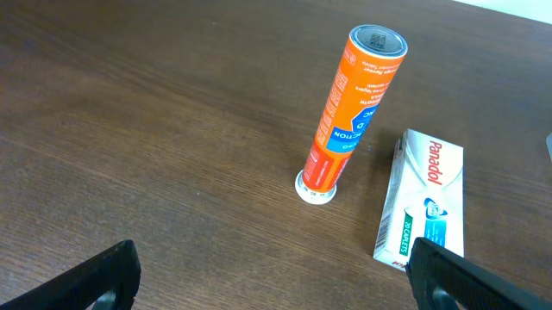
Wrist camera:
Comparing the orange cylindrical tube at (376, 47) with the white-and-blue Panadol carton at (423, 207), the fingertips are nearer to the orange cylindrical tube.
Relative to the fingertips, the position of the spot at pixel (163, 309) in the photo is lower.
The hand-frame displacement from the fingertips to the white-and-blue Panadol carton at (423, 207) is 10.9 cm right, 5.4 cm down and 9.8 cm forward.
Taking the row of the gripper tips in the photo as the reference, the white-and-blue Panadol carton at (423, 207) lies above it.
